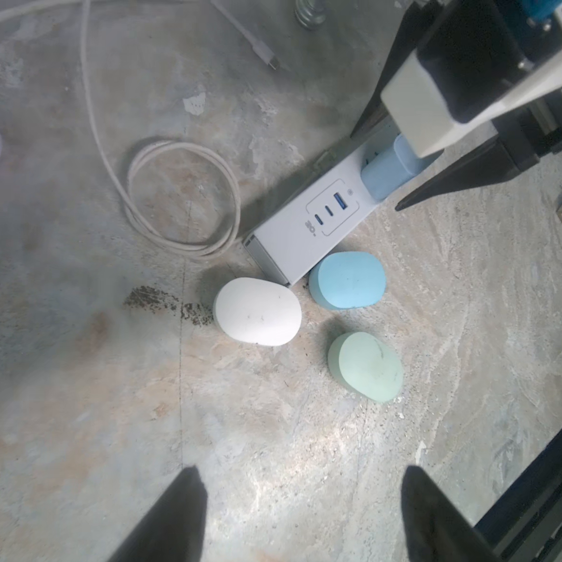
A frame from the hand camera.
Advancing 90 millimetres: do the gripper fingertips stop short of the power strip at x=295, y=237?
=> Yes.
Is the teal charger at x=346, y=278 more than 70 millimetres from the gripper's fingertips in a straight line?
=> Yes.
